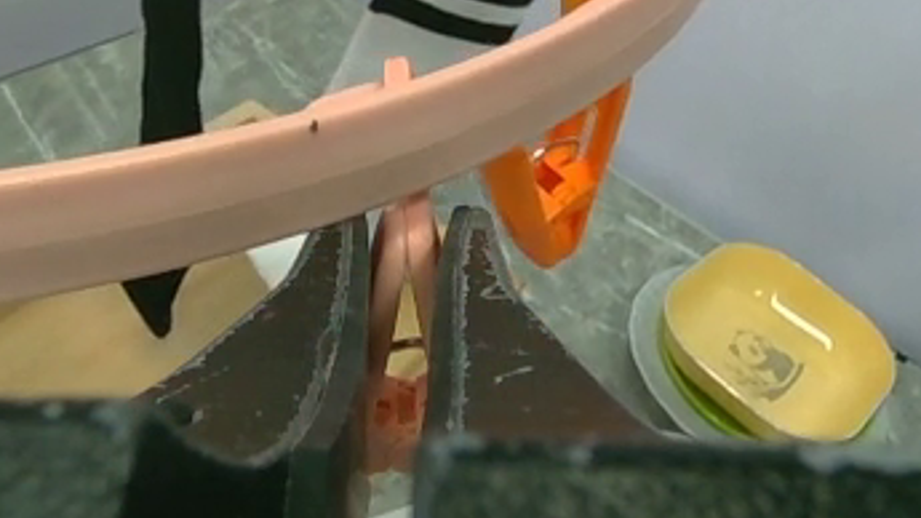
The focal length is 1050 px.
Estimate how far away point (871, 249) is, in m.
0.832
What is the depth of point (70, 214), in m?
0.116
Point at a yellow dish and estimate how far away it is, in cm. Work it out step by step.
Pixel: (772, 343)
Edges: (676, 281), (875, 421)
Apparent size = √((875 − 676)² + (421 − 281)²) = 243 px
Real size ≈ 15.2 cm
Distance = focal length × real size ÷ apparent size = 1050 × 15.2 ÷ 243 = 65.7 cm
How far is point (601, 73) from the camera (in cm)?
16.0
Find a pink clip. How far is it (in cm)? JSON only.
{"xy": [388, 260], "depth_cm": 12.5}
